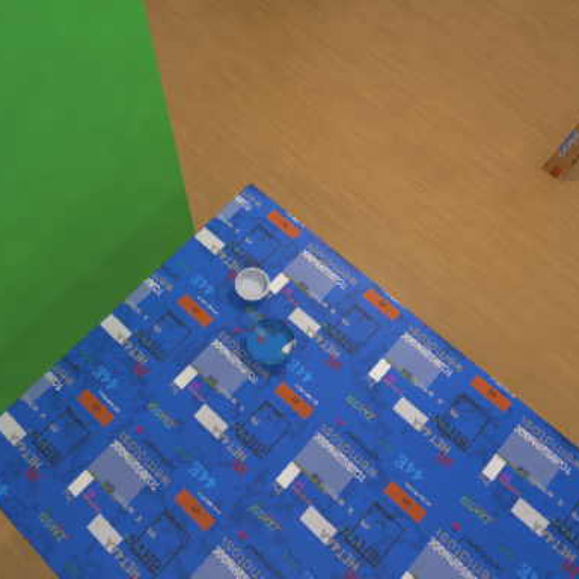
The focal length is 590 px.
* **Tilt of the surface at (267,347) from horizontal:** 0 deg
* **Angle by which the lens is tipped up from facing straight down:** 22 deg
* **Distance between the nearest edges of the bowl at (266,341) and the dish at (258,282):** 0.037 meters
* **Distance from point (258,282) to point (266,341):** 0.115 meters
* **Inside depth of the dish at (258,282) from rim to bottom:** 0.018 meters
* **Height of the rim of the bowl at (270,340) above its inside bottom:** 0.017 meters
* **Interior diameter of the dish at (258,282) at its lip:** 0.057 meters
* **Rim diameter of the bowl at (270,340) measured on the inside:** 0.085 meters
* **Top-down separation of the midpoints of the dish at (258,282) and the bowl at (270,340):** 0.112 meters
